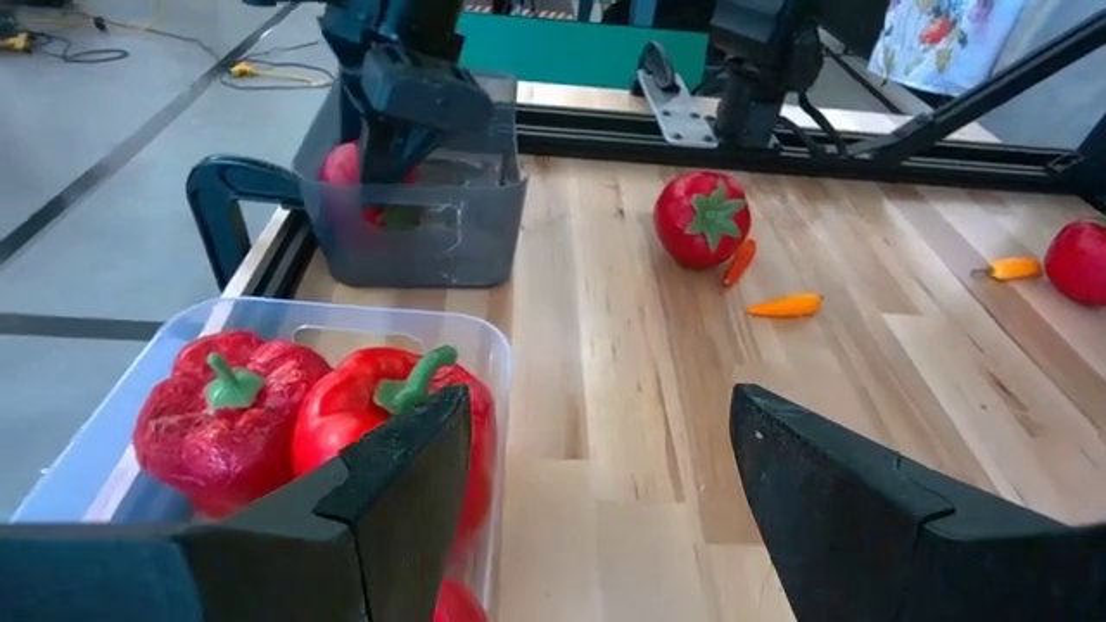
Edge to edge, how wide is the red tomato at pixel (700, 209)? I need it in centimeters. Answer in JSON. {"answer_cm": 6.3}
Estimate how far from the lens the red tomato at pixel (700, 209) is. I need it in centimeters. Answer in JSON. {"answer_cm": 37.8}
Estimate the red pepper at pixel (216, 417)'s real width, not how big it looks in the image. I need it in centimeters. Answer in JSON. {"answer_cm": 5.5}
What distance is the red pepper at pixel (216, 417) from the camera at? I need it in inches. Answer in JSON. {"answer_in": 7.9}
